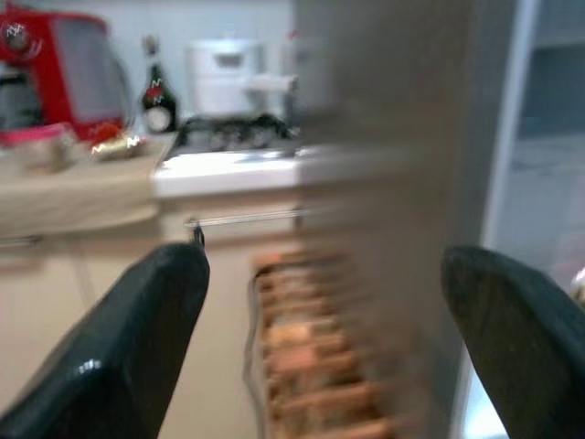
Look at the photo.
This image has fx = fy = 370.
nearest to cam (the spot at (67, 152)|the spot at (247, 409)) ... The spot at (67, 152).
the spot at (82, 199) observed depth ... 22.5 in.
front-most of the spot at (189, 148), the spot at (495, 79) ... The spot at (495, 79).
camera depth of the spot at (509, 65) ... 7.0 in.
measured distance the spot at (66, 216) to the spot at (189, 148) ... 9.5 in.
depth reading for the spot at (66, 216) ... 22.6 in.
